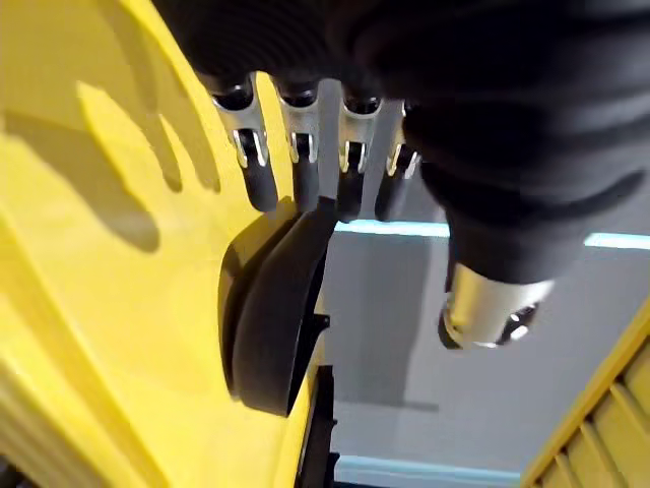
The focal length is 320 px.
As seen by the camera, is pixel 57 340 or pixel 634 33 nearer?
pixel 634 33

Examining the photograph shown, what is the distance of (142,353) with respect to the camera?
15.0 cm

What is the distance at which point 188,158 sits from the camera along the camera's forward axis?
17.7 centimetres

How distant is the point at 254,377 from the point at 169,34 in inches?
8.31

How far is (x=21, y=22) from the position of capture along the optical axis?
8.9 cm

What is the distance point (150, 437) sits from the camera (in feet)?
0.522

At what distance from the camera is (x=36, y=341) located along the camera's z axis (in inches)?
3.98

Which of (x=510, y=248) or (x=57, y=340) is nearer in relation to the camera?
(x=510, y=248)

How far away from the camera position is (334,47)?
2.43 inches

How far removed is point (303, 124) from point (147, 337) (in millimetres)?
124

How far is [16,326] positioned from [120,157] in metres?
0.072

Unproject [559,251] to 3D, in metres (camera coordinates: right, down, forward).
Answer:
(0.049, -0.002, 0.068)

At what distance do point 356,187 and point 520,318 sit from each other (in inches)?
4.01

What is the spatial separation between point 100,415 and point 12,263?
0.229 feet

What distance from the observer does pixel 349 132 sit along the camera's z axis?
0.145 m

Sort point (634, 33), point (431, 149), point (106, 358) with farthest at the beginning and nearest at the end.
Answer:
point (106, 358)
point (431, 149)
point (634, 33)

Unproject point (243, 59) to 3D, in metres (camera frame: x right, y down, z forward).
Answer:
(-0.022, -0.049, 0.077)

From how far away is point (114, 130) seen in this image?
127mm

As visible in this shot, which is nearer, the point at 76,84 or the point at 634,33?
the point at 634,33

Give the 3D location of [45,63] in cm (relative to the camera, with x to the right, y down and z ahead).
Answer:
(-8.9, -6.2, 9.8)

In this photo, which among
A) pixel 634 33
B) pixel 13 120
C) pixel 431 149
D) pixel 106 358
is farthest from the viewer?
pixel 106 358

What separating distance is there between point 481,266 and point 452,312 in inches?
0.95

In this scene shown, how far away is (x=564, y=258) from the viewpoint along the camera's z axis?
0.071 m
